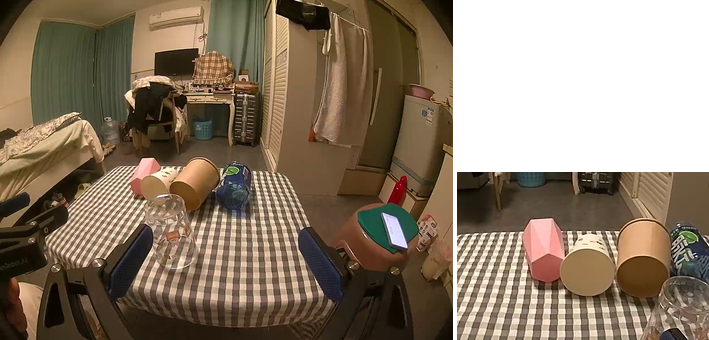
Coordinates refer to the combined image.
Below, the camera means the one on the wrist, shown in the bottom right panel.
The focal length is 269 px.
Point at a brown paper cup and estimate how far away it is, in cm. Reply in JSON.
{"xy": [644, 258], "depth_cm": 31.9}
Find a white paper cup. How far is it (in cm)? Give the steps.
Pixel: (587, 265)
Edge pixels: (573, 244), (600, 294)
Span in pixels = √((600 - 573)² + (294 - 244)²) = 57 px
Physical span ≈ 7.7 cm
Depth = focal length · physical span / span in pixels = 269 · 7.7 / 57 = 36.3 cm
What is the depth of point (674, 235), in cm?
39.2
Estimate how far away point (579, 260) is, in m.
0.342
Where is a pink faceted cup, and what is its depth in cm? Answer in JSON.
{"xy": [543, 256], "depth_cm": 36.4}
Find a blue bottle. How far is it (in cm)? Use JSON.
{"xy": [693, 252], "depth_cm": 33.7}
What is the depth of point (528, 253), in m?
0.390
